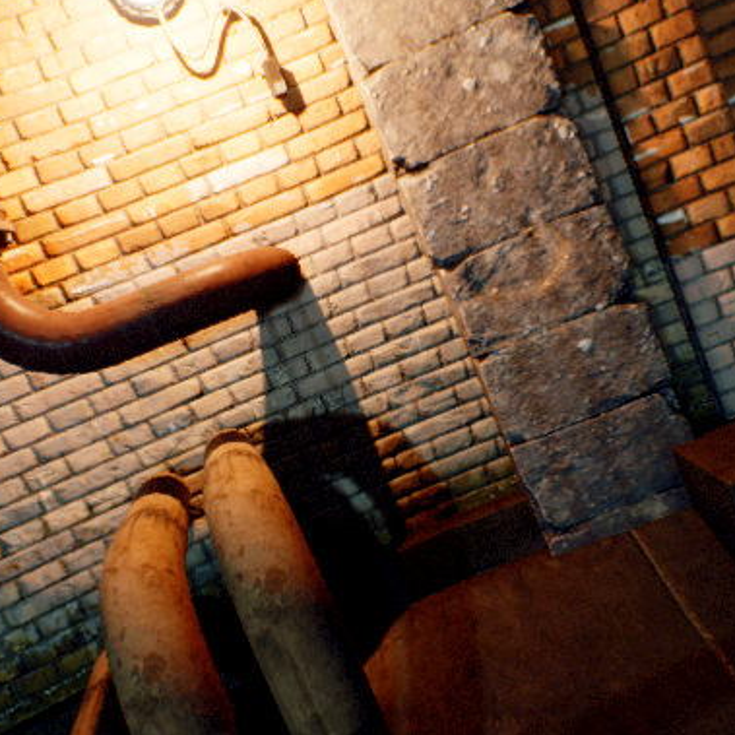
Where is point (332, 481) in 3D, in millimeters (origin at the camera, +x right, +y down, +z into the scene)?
(-156, 486, 2645)

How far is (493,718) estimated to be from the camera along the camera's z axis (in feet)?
7.02

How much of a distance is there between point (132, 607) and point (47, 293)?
1.48m

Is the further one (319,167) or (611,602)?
(319,167)

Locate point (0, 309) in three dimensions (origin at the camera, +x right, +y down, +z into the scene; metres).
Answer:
(-1.21, -0.19, 1.99)

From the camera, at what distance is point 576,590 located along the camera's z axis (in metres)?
2.41

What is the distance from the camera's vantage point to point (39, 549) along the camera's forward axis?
2426 millimetres

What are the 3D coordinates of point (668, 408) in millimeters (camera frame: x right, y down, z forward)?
(1159, 156, 2460)

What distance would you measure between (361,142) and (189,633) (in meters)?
1.92

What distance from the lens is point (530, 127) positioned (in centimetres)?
232

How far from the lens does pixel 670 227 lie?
243 cm

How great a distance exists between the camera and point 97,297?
2.45 meters

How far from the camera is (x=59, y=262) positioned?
241 centimetres

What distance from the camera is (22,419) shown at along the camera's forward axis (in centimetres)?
241

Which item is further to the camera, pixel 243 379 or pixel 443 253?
pixel 243 379

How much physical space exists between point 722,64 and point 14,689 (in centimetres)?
369

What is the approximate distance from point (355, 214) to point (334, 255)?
0.62 ft

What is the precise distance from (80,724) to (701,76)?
2947 mm

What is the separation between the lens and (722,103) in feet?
7.67

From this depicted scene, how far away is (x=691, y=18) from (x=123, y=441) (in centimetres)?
269
